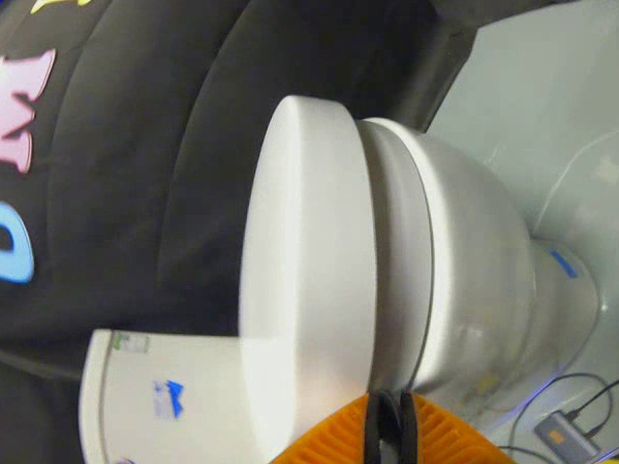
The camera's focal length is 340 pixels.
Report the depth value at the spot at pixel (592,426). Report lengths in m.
0.208 m
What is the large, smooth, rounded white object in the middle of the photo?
A toilet
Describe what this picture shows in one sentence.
A sideways view of a white toilet with its lid down, in front of a black curtain with colourful letters, with orange gripper fingers at the bottom edge.
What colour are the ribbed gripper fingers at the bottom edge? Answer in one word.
Orange
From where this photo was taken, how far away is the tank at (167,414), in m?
0.393 m
